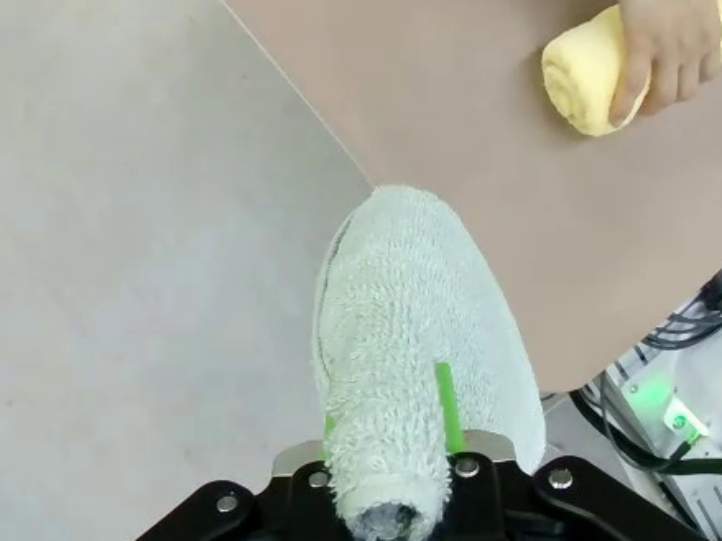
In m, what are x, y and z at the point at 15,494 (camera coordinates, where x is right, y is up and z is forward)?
(-1.068, -0.720, 1.561)

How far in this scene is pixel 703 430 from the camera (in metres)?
0.57

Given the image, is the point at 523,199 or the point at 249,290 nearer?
the point at 523,199

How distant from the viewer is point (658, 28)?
13.85 inches

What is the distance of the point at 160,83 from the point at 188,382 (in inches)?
29.27

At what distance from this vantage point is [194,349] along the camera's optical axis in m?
1.44

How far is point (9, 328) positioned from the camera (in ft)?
4.72

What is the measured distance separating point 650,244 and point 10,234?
148.2cm

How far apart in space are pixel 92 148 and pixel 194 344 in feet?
1.79

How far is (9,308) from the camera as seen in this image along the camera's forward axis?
1.43 m

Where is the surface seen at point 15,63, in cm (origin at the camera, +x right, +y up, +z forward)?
(-88.4, 52.6, 128.6)

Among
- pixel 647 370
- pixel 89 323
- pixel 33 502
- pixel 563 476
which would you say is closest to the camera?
pixel 563 476

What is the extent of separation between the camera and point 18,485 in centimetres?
155.3

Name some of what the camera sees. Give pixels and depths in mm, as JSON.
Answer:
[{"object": "pale green cone towel", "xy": [407, 314], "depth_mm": 160}]

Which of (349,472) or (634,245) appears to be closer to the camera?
(349,472)

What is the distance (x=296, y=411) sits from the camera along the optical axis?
1.47m

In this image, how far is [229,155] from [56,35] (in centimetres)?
55.7

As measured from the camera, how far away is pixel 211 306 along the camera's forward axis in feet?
4.63
